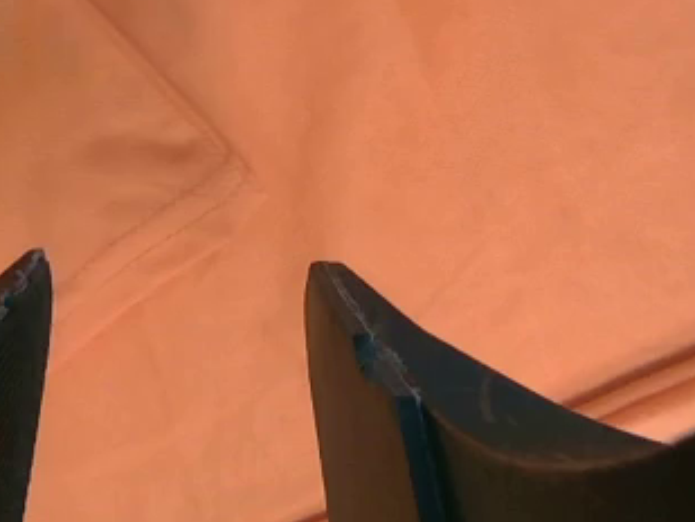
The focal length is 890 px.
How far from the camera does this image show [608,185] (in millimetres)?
259

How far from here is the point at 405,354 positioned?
0.104 metres

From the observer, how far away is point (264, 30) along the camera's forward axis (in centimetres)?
20.3

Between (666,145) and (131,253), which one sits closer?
(131,253)

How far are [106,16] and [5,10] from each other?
0.022m

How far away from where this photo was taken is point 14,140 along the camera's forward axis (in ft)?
0.638

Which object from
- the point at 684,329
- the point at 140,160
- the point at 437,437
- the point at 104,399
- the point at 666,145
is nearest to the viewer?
the point at 437,437

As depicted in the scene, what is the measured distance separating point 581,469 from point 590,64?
20.5 centimetres

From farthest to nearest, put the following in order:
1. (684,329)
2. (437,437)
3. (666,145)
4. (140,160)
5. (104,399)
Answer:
1. (684,329)
2. (666,145)
3. (104,399)
4. (140,160)
5. (437,437)

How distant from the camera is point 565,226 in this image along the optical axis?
0.261 meters

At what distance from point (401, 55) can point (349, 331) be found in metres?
0.123

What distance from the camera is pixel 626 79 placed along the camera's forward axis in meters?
0.245

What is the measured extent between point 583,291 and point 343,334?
17.5cm

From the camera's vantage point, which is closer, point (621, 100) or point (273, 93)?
point (273, 93)

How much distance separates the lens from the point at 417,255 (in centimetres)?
24.8

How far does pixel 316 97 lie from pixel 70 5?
6.3cm

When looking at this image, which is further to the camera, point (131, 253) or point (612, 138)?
point (612, 138)

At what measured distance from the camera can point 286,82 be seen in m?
0.211

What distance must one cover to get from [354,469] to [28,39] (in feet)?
0.414

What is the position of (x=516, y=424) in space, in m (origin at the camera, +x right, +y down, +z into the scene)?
(0.014, 0.014, 0.083)

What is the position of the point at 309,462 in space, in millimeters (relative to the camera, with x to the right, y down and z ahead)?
(-12, 59, 270)

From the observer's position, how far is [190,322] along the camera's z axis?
23.4cm

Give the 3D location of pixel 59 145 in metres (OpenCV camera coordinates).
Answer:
(-0.067, -0.027, 0.199)
